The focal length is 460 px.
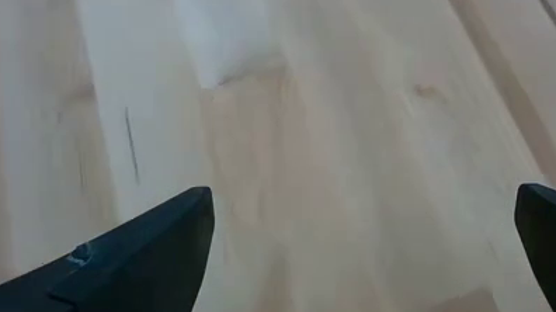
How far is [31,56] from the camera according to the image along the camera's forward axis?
232 mm

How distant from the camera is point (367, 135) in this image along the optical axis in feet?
0.662

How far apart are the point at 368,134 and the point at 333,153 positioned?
0.060 ft

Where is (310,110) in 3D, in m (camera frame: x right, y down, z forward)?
(0.016, -0.021, 0.208)

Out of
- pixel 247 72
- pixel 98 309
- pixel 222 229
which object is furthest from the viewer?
pixel 247 72

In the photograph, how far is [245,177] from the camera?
0.201 m

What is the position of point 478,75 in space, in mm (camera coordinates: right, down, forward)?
(94, -38, 205)

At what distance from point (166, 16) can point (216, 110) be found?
2.34 inches

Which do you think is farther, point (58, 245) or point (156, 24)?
point (156, 24)

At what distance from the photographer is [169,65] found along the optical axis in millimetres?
223

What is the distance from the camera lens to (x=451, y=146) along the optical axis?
19.6 cm

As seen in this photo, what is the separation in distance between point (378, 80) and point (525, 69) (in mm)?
71

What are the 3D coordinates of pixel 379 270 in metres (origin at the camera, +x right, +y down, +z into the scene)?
(0.041, 0.046, 0.183)

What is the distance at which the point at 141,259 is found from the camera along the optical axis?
0.078 metres

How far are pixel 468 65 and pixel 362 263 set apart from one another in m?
0.105

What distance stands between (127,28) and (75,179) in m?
0.077

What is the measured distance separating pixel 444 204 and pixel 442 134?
32mm

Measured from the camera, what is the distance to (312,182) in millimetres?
197

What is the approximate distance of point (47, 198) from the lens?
20.8 centimetres

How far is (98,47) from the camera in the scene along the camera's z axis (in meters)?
0.230

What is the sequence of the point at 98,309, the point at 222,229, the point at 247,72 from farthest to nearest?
the point at 247,72 > the point at 222,229 > the point at 98,309

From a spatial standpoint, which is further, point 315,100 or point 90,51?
point 90,51
